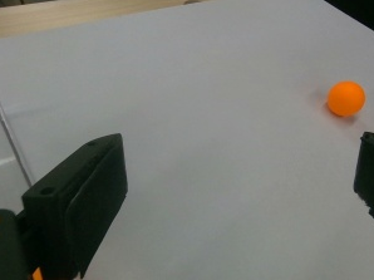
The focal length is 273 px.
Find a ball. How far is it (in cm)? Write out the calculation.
Pixel: (345, 97)
Opposite edges: (346, 80), (346, 117)
Apparent size = 117 − 80 = 37 px
Actual size ≈ 4.1 cm
Depth = focal length × actual size / apparent size = 273 × 4.1 / 37 = 30.3 cm
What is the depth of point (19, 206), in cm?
19.0
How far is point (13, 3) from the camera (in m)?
1.194
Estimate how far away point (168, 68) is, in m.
0.317
